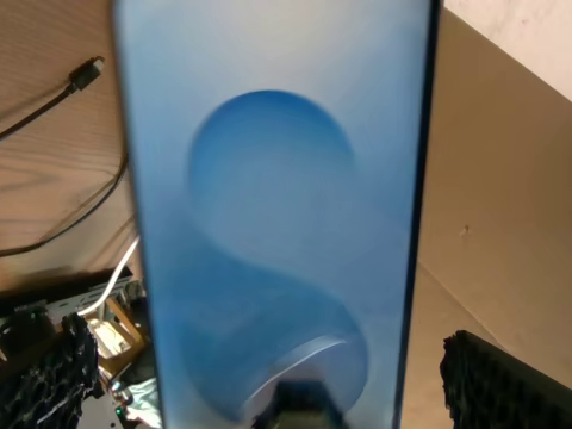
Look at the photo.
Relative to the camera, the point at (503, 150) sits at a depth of seven hundred seventy-four millimetres.
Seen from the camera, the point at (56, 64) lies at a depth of two hundred eighty-three millimetres.
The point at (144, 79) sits ninety millimetres from the camera.
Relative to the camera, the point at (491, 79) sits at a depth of seven hundred eighty-four millimetres.
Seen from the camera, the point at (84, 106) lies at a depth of three hundred thirty-three millimetres.
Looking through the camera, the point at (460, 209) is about eight hundred two millimetres away.
